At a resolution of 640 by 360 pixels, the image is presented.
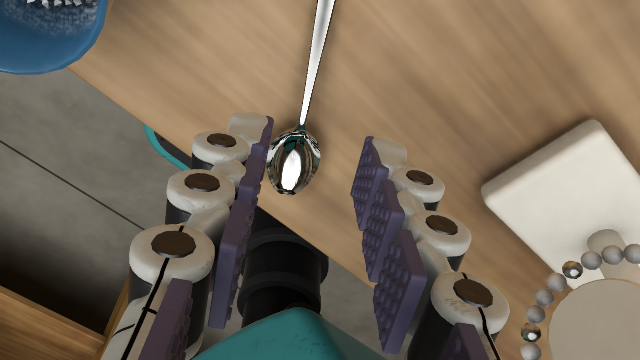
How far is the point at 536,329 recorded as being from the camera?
19.3 cm

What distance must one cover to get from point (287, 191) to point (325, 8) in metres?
0.105

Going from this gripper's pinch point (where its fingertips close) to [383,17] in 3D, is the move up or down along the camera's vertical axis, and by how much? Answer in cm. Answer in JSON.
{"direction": "up", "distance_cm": 7.6}

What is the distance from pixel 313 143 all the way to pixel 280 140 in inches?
0.69

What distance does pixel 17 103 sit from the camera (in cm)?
128.7

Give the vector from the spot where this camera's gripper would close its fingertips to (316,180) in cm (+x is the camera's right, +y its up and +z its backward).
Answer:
(0.0, 0.1, -14.3)

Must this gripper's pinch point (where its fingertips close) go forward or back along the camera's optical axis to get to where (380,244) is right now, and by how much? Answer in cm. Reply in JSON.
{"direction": "back", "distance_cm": 2.3}

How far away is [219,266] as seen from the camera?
99 millimetres

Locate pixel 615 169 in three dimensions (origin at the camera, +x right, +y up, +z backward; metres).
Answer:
(0.152, 0.005, -0.260)

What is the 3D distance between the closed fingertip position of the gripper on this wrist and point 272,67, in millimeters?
116

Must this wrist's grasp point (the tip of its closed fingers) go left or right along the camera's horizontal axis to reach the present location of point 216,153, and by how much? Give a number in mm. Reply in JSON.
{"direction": "left", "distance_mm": 24}

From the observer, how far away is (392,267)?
0.112 metres

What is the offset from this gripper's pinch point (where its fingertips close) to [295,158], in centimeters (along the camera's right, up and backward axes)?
(-1.2, 1.3, -13.0)

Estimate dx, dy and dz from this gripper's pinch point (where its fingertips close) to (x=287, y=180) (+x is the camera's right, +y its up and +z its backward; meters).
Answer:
(-0.017, 0.001, -0.136)

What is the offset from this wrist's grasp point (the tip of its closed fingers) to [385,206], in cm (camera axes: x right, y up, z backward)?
(1.8, -0.5, 2.2)

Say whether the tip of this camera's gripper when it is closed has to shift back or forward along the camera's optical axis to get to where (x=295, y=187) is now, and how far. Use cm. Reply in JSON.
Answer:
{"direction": "forward", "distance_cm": 13.6}

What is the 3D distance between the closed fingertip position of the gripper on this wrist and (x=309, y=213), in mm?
160

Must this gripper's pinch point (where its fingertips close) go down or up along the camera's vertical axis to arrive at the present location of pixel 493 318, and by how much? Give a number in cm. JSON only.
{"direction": "down", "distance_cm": 2.4}

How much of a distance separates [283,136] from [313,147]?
0.017 meters

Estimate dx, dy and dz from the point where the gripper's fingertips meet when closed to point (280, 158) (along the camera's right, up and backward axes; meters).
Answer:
(-0.020, 0.013, -0.129)
